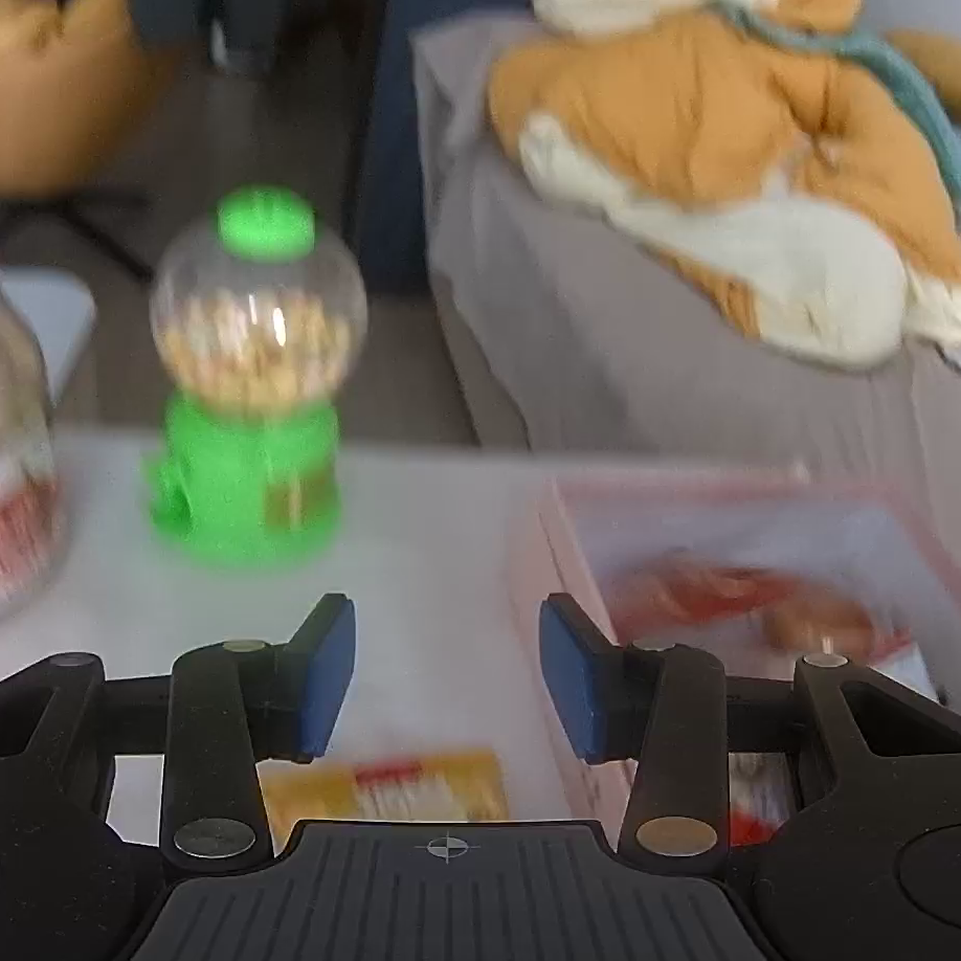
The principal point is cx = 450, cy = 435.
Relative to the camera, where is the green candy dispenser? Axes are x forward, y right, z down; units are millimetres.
(283, -69, -43)
